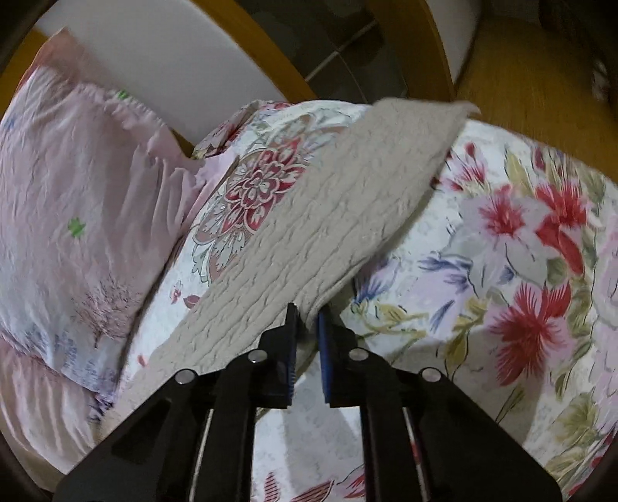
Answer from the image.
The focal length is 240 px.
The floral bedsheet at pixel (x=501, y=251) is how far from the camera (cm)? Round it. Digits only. 11
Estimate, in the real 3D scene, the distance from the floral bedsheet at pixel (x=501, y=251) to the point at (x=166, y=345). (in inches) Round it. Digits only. 11
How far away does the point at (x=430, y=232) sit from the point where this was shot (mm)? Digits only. 137
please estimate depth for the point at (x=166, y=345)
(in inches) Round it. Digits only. 8
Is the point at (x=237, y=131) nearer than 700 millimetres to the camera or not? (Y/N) Y
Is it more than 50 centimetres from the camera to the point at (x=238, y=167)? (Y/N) N
